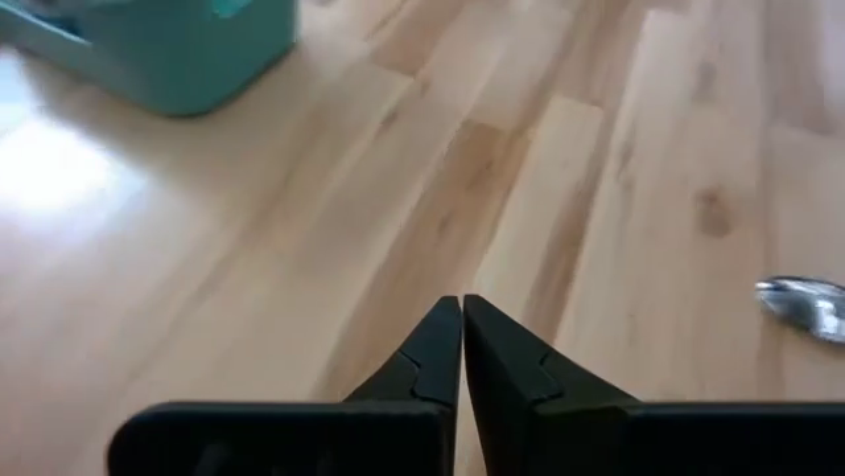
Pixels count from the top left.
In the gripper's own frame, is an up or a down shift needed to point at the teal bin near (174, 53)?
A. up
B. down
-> A.
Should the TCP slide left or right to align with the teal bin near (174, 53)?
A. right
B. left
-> B.
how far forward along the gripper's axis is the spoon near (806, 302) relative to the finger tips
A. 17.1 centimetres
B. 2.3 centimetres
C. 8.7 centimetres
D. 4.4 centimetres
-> C.
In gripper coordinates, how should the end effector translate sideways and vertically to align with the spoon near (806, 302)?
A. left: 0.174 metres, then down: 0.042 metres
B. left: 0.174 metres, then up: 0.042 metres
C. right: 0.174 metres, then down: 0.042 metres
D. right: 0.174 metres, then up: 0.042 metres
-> C.
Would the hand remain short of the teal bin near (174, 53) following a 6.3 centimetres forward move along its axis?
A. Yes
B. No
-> A.
